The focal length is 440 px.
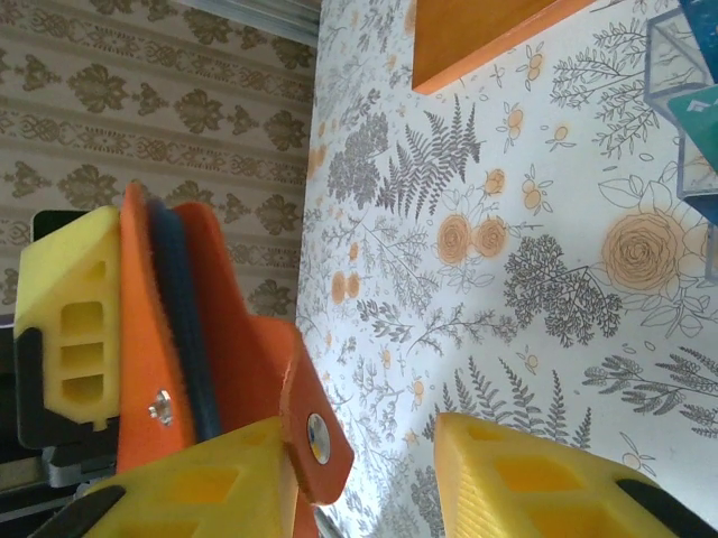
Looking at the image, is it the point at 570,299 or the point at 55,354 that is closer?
the point at 55,354

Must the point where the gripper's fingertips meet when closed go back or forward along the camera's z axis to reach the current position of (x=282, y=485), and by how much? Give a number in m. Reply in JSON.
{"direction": "back", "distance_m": 0.017}

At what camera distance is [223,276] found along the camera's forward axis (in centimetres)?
10.2

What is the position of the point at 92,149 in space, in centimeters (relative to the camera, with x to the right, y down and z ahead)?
(-37.7, -16.6, 60.6)

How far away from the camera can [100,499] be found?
61 mm

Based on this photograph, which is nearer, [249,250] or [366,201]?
[366,201]

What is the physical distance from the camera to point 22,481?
0.138 meters

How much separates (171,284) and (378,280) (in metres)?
0.354

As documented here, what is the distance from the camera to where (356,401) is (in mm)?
471

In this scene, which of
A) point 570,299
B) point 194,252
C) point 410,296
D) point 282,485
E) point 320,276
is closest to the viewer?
point 282,485

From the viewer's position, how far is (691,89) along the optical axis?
20.2cm

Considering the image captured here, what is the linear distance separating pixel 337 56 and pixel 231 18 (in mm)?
214

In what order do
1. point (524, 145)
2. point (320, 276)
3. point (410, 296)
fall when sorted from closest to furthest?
point (524, 145), point (410, 296), point (320, 276)

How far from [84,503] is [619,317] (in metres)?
0.237

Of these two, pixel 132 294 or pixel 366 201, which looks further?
pixel 366 201

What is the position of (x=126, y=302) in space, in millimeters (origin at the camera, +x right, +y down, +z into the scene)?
(-64, 9, 117)

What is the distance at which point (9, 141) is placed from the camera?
56.4cm

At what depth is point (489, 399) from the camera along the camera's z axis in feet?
0.985

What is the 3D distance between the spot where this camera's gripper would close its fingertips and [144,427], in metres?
0.060

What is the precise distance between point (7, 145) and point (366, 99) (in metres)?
0.471

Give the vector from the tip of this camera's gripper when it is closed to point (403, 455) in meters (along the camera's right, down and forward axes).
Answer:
(0.035, 0.130, 0.292)

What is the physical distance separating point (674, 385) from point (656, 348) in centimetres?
1.8

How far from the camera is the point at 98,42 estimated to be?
0.606 metres

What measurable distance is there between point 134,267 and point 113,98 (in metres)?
0.645

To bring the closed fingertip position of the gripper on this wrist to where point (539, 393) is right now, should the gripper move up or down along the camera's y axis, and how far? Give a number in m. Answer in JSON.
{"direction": "down", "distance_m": 0.041}

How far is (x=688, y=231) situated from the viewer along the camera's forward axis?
0.198m

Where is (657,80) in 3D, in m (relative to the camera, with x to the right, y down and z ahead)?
(0.147, -0.094, 0.216)
